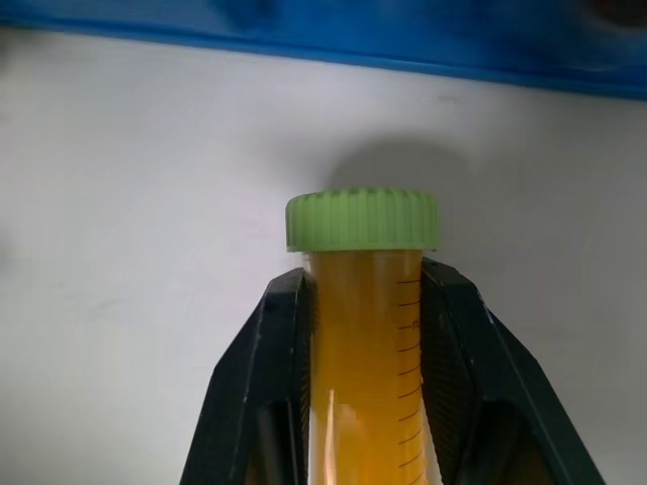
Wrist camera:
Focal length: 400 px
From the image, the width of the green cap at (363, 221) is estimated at 0.5 in.
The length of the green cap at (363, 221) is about 1.3 in.
